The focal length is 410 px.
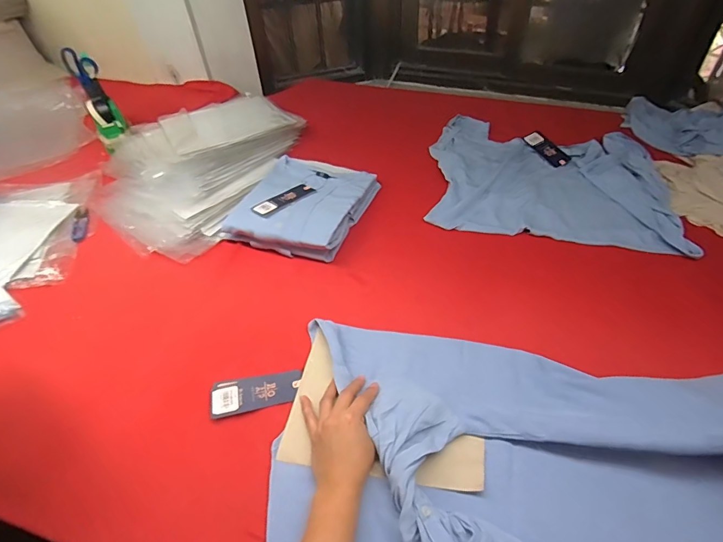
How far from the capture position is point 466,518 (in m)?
0.433

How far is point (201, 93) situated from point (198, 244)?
686 millimetres

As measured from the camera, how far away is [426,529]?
0.418 meters

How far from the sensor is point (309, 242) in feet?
2.291

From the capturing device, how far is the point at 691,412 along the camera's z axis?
1.463 ft

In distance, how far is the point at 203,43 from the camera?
1194mm

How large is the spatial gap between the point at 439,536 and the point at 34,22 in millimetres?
1770

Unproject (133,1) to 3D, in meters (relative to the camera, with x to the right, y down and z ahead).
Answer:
(-0.640, -0.762, 1.199)

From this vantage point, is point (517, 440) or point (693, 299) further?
point (693, 299)

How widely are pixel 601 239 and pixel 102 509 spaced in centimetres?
80.6

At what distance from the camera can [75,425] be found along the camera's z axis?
1.808 ft

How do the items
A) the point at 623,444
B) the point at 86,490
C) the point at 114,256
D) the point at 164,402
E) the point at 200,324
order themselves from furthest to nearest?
the point at 114,256, the point at 200,324, the point at 164,402, the point at 86,490, the point at 623,444

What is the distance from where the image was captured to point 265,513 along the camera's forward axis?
1.549 ft

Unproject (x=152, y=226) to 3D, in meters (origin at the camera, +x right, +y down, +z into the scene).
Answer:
(-0.395, -0.085, 0.806)

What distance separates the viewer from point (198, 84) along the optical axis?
4.196 ft

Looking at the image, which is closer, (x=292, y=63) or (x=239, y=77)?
(x=239, y=77)

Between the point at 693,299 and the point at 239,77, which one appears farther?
the point at 239,77

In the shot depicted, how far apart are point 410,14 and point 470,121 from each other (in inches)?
24.36

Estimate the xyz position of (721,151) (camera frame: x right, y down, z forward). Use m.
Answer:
(0.704, -0.234, 0.747)

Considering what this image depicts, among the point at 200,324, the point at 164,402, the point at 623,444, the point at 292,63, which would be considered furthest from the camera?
the point at 292,63

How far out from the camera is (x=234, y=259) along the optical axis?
0.735 metres

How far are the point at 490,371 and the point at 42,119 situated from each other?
57.78 inches

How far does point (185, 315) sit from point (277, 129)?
503mm
